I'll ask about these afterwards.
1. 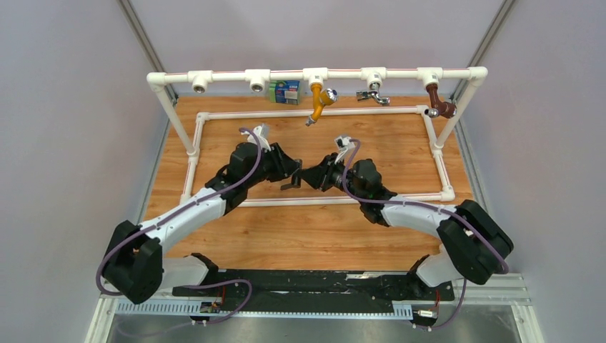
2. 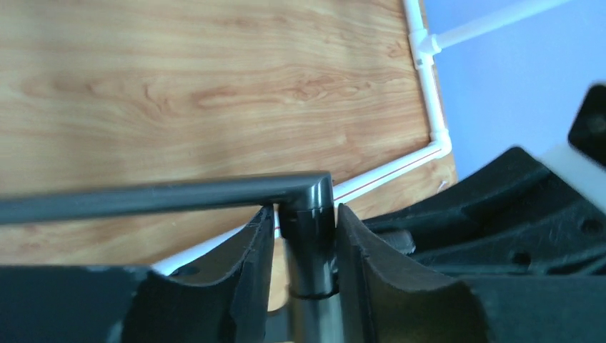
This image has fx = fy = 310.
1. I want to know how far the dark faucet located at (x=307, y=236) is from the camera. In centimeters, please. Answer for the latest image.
about 13.9 centimeters
